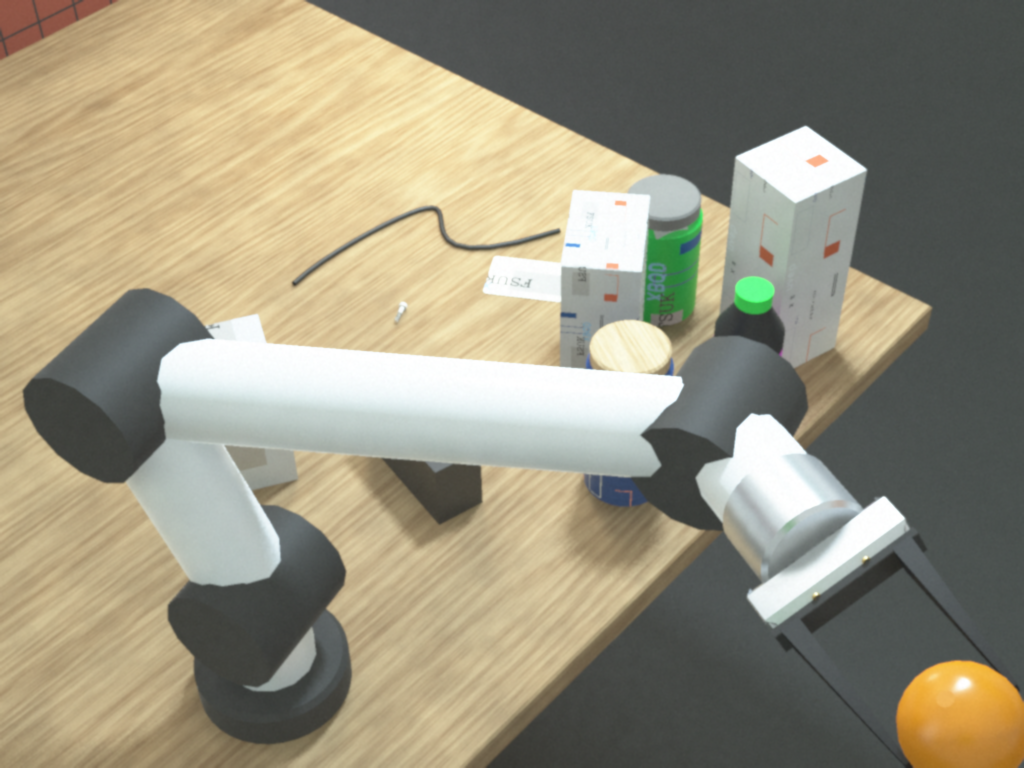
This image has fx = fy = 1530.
### Please identify which of the box at pixel (601, 268) and the card at pixel (524, 279) is nearest the camera.
The box

### Give me the range from the camera to the point at (2, 18). (in cm)
171 cm

### How far is the point at (803, 535) from me, looking through this camera? (in cm)
86 cm

### how far away is the point at (944, 622) from the camera in this shot
(in cm)
200 cm

### I want to know how far the box at pixel (601, 268) is from the card at pixel (524, 279). (in cm)
24 cm

